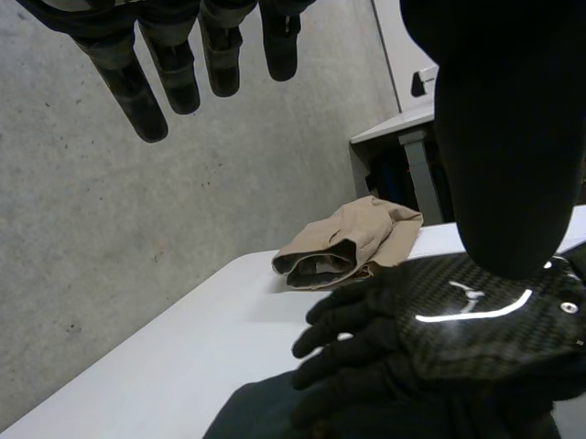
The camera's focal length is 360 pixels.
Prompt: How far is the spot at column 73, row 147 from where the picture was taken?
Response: The camera is 65.3 centimetres from the spot at column 73, row 147.

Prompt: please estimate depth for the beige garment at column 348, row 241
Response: I'd say 56.2 centimetres.

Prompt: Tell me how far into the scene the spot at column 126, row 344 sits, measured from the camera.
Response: Close to 65.5 centimetres.

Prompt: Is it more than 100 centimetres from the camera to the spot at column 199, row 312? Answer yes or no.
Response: No

